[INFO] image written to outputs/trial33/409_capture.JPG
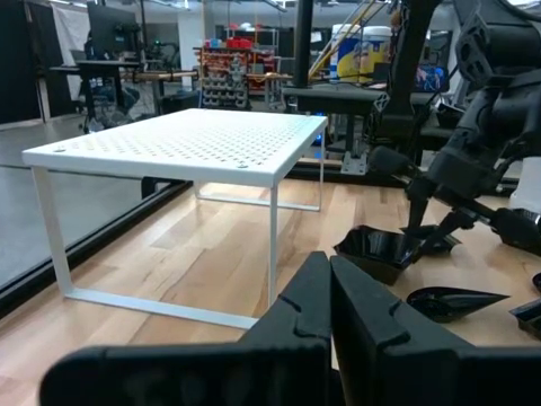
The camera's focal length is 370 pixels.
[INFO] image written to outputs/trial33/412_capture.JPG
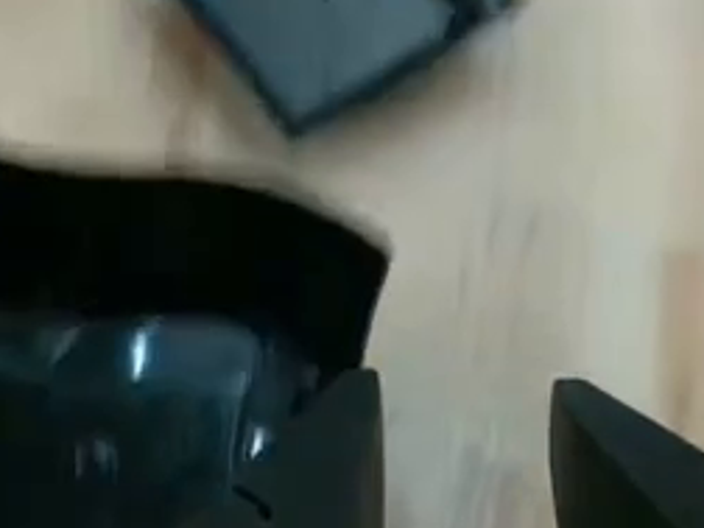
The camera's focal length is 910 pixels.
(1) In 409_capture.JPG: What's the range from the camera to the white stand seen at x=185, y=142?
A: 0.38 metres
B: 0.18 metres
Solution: A
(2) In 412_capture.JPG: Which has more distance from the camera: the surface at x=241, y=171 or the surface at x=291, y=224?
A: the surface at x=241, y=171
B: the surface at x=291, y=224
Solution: A
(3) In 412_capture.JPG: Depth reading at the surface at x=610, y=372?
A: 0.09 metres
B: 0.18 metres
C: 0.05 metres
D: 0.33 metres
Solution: B
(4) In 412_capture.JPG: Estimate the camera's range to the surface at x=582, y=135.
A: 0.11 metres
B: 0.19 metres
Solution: B
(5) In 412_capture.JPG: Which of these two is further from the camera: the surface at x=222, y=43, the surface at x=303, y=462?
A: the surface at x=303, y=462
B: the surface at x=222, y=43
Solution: B
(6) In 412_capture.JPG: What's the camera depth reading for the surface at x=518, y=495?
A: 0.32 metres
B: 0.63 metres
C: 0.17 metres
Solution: C
